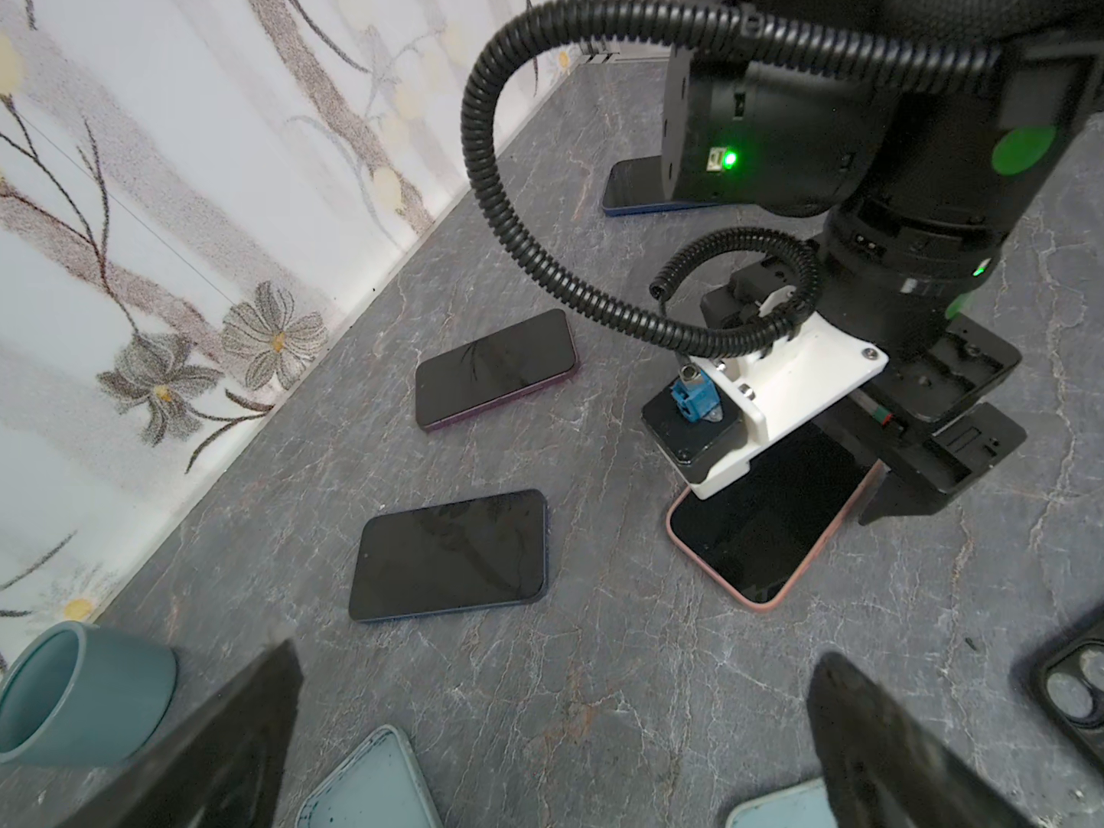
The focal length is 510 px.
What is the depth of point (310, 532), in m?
0.420
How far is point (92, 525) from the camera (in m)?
0.472
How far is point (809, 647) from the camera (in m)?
0.264
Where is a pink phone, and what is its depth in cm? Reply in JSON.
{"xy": [752, 532], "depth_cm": 29.3}
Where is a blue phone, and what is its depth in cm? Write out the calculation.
Location: (456, 555)
Edges: (441, 505), (455, 610)
Size in the image = √((455 − 441)² + (610 − 505)²) = 106 px
Physical size ≈ 7.0 cm
Distance = focal length × physical size / size in the image = 510 × 7.0 / 106 = 33.7 cm
